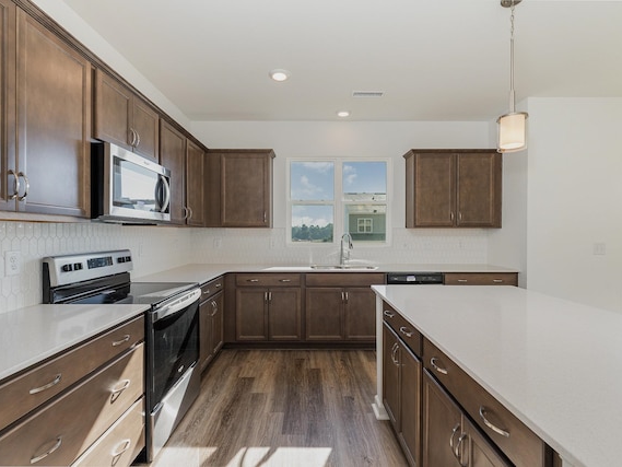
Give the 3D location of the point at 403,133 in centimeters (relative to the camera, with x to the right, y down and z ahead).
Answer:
(115, -124, 431)

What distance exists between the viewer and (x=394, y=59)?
271cm

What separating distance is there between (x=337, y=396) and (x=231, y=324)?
1.48 metres

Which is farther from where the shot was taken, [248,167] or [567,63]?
[248,167]

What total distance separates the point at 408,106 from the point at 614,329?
9.67 ft

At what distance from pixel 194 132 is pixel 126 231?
6.19 ft

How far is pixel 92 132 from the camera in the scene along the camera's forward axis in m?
1.87

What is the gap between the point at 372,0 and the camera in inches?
79.9

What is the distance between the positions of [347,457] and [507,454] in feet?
4.27

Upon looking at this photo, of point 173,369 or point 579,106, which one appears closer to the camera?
point 173,369

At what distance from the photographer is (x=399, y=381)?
1.92 m

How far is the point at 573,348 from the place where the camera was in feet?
3.86

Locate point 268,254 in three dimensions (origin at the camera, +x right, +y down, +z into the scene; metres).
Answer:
(-0.53, 0.26, 4.32)

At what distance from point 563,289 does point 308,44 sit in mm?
3414

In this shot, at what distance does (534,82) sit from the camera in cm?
315

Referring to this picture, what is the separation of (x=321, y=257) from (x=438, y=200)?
1529mm

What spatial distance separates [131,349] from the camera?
1.75 meters

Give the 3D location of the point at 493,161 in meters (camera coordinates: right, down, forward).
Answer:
(2.07, -0.82, 3.94)

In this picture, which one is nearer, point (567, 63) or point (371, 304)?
point (567, 63)

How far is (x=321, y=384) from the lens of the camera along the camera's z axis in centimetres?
291

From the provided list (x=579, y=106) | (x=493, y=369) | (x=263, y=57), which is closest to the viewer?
(x=493, y=369)

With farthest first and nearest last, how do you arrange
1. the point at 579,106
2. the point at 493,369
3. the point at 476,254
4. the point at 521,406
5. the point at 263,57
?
1. the point at 476,254
2. the point at 579,106
3. the point at 263,57
4. the point at 493,369
5. the point at 521,406

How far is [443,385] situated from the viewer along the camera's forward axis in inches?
53.0
